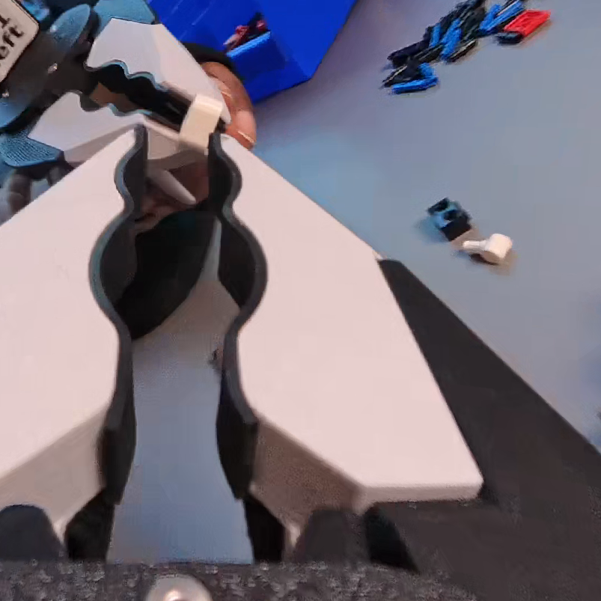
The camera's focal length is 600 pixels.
If I'm looking through this camera, how far away is pixel (254, 239)?
9.9 centimeters.
Estimate depth: pixel (302, 14).
43.9 centimeters.
Kindly provide the distance between pixel (254, 239) and pixel (304, 256).
0.9 centimeters.
What is the depth value of pixel (90, 62)?
22.4 centimeters.
Find the depth of pixel (304, 256).
9.7 centimeters.
